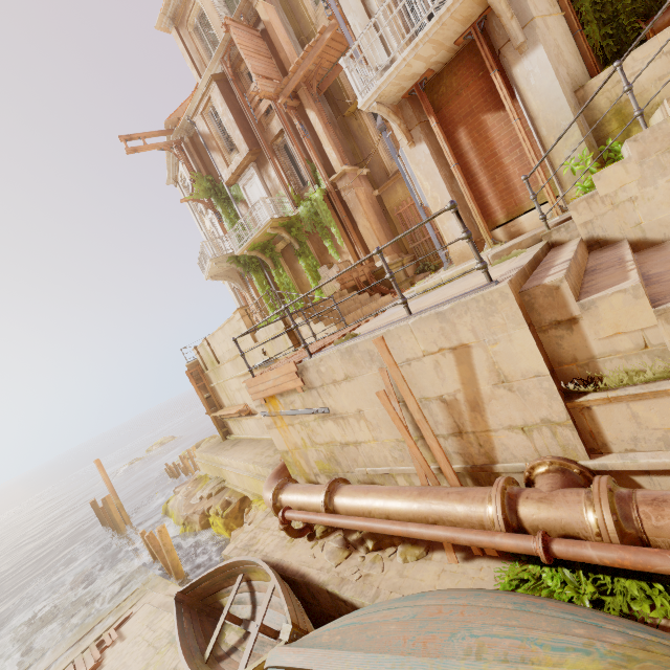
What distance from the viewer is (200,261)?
21.5 metres

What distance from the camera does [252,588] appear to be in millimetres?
7043

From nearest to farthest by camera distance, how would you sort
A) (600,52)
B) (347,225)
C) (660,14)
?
(660,14)
(600,52)
(347,225)

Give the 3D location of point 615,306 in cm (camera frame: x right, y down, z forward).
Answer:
(255, -26, 305)

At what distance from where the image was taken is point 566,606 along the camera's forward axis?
8.91 ft

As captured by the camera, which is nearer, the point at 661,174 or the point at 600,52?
the point at 661,174

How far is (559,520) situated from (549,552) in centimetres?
32

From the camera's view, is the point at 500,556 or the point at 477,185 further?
the point at 477,185

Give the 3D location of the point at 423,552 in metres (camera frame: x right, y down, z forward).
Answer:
(1.32, 3.25, 5.02)

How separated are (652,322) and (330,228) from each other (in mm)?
14027

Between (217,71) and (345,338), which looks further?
(217,71)

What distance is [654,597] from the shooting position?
3074mm

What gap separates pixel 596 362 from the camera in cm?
329

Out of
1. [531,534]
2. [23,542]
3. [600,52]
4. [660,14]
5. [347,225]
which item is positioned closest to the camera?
[531,534]

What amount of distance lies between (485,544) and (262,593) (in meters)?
5.48

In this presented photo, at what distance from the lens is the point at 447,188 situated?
27.9ft

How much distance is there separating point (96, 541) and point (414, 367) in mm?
33714

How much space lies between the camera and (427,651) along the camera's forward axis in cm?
287

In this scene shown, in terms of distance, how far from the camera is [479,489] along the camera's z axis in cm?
388

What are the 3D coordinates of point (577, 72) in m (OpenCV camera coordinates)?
(4.80, -5.20, 6.64)

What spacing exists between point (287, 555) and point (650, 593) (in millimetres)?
5579

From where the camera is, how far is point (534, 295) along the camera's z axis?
340 cm

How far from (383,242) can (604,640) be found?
13.8m
